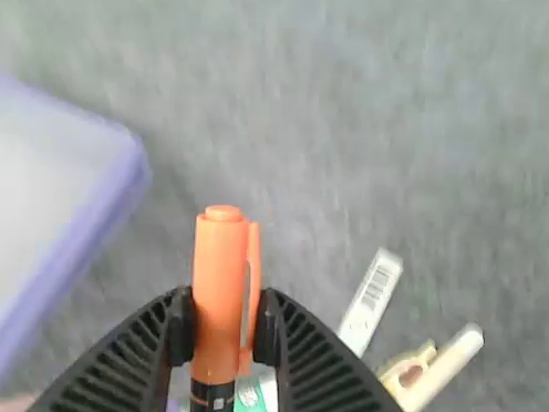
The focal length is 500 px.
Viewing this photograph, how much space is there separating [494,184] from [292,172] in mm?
125

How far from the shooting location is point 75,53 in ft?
1.131

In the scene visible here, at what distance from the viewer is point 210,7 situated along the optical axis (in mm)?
356

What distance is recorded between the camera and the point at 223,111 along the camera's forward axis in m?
0.332

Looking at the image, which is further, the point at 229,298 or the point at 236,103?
the point at 236,103

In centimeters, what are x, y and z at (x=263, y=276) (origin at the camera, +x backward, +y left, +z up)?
(-29.9, 0.6, -4.2)

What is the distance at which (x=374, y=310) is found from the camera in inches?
11.48

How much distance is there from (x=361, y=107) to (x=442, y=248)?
10.5 centimetres

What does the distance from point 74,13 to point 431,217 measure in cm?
28.0

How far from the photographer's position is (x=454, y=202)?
1.026ft

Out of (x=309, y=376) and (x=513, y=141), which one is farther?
(x=513, y=141)

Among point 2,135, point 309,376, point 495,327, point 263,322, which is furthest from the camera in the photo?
point 2,135

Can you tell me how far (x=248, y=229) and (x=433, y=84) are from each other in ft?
0.839

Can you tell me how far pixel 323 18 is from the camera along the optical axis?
35.3 cm

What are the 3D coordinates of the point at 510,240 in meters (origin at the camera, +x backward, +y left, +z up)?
(-0.304, -0.142, -0.021)

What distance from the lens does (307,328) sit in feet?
0.373

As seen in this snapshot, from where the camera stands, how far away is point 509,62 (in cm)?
34.2

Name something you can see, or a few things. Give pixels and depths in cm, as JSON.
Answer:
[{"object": "orange-capped black pen", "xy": [217, 290], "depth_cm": 12.0}]
